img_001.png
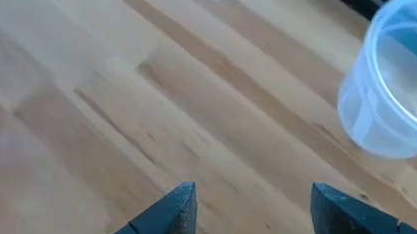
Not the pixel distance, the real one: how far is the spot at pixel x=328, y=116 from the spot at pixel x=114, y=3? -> roughly 21.3 cm
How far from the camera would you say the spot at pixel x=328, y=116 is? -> roughly 26.6 cm
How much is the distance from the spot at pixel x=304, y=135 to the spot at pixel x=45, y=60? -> roughly 22.3 cm
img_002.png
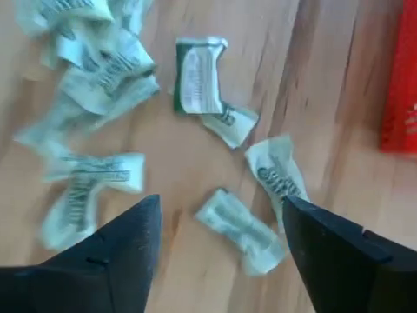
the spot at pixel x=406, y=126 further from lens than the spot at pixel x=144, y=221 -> yes
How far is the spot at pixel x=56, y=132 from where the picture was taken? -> roughly 17.4 cm
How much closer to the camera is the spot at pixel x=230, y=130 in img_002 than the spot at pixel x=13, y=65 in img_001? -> 8.9 cm
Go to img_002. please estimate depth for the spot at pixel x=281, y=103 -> roughly 20.1 cm
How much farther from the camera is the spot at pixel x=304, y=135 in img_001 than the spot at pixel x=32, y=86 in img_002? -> 7.2 cm
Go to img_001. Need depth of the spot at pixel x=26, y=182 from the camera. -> roughly 24.1 cm
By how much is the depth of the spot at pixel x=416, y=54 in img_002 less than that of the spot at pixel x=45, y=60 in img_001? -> 10.3 cm
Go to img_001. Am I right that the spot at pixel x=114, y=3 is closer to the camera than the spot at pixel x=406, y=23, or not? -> no
